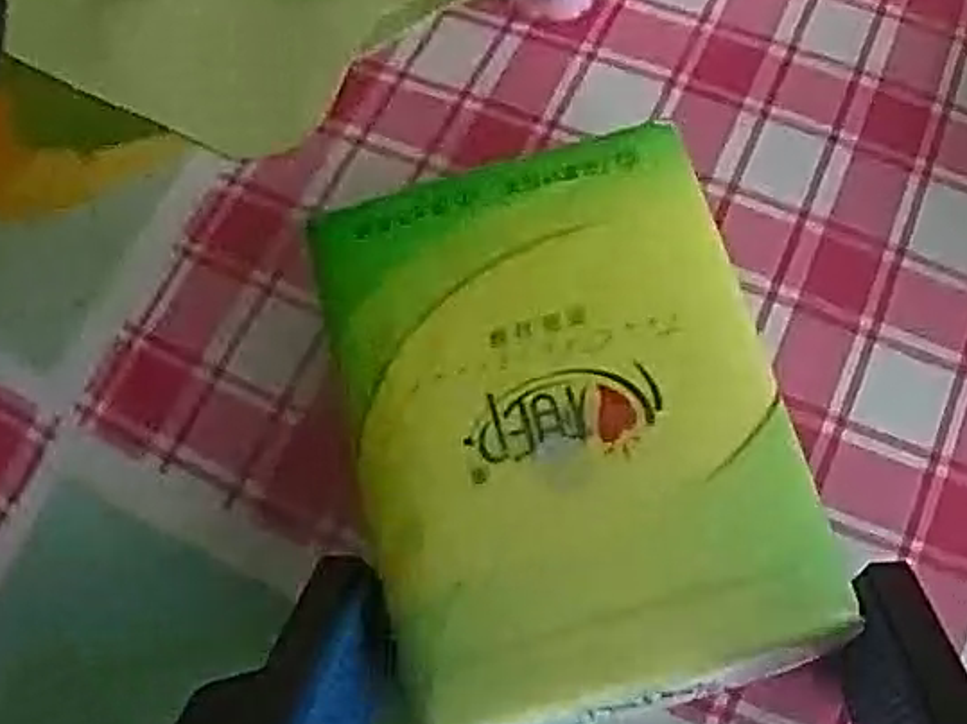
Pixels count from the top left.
The checked tablecloth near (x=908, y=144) is how far from the camera?
Answer: ~0.154 m
The green tissue pack is how far from the camera?
Answer: ~0.111 m
Looking at the picture, what's the actual width of the green tissue pack?
Answer: ~0.045 m
